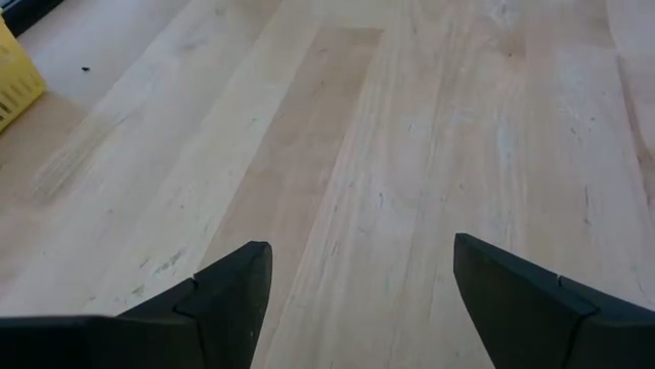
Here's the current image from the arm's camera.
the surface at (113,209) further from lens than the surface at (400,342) Yes
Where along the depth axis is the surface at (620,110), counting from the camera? 171 mm
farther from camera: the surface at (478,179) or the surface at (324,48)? The surface at (324,48)
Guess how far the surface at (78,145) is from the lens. 223 mm
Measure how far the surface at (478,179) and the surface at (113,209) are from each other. 204 mm
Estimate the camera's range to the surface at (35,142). 230 mm
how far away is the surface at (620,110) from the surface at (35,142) 363 mm
